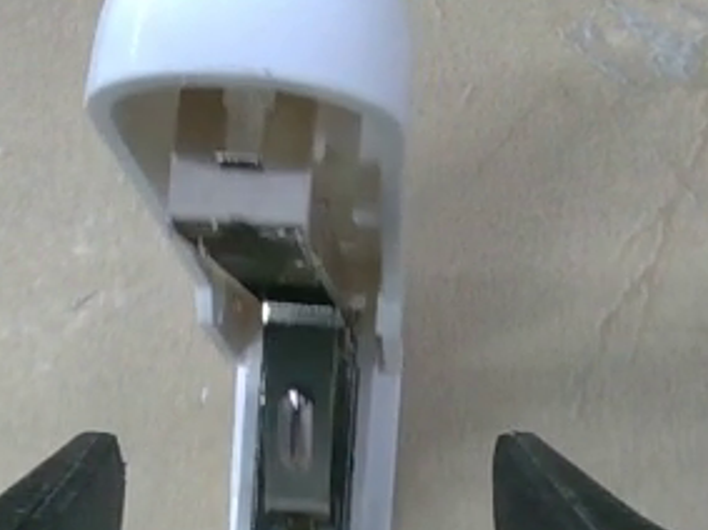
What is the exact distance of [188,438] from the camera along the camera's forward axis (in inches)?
8.09

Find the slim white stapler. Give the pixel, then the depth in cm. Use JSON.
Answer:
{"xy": [251, 41], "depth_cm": 8.8}

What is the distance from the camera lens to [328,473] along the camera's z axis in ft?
0.557

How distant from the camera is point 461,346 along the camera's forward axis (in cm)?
20.3

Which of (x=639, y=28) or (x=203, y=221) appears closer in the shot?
(x=203, y=221)

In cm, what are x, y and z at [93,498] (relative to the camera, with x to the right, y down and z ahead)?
(-3.1, 2.8, 12.5)

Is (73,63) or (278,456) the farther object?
(73,63)

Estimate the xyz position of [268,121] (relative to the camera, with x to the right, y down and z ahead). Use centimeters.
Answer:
(-0.7, -1.2, 9.4)

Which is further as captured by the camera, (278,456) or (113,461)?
(278,456)

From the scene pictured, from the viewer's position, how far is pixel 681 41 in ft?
0.656

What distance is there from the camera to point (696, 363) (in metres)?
0.200

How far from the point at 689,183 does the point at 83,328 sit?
116 millimetres

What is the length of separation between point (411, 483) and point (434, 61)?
7.9cm

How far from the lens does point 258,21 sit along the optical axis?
8.8 cm

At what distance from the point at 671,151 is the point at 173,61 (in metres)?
0.134

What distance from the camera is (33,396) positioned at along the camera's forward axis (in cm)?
20.7

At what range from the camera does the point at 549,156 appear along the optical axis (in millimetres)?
201
